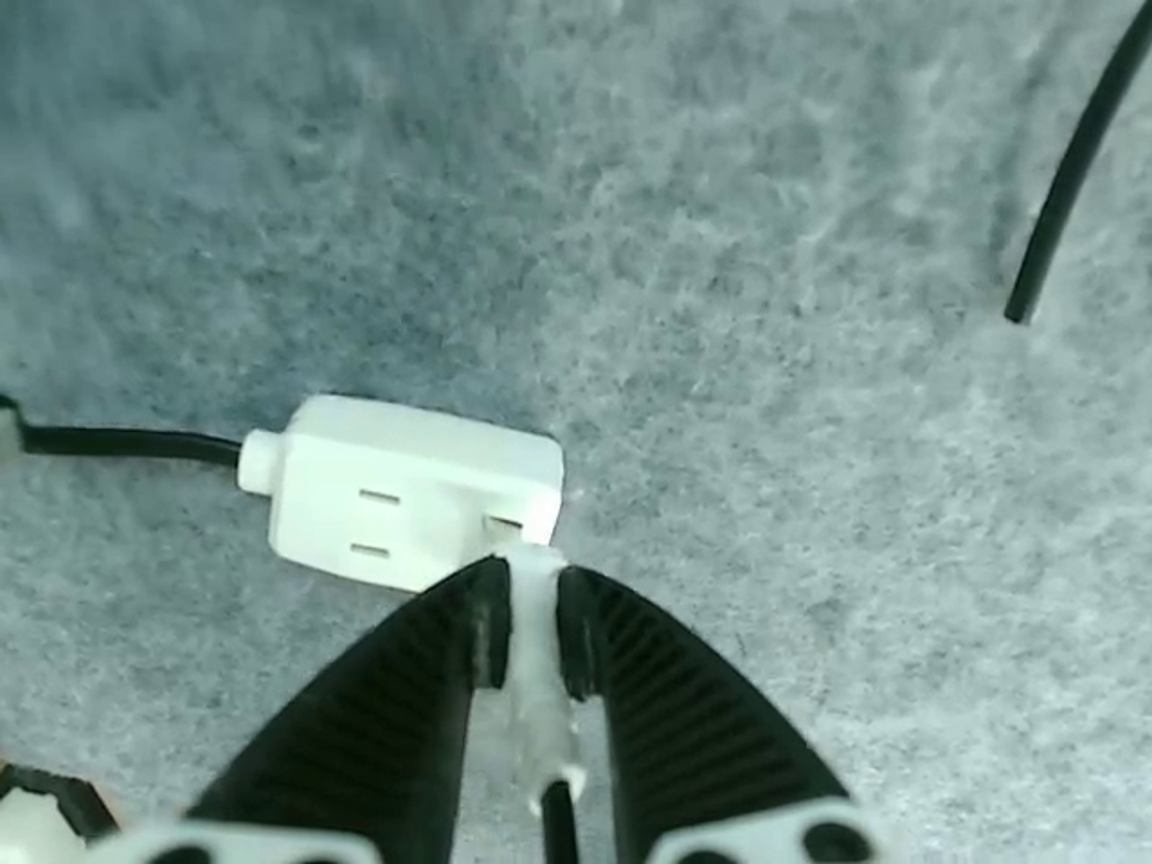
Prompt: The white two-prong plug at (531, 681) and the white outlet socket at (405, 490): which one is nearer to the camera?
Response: white two-prong plug

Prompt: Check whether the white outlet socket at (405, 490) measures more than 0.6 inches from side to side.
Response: Yes

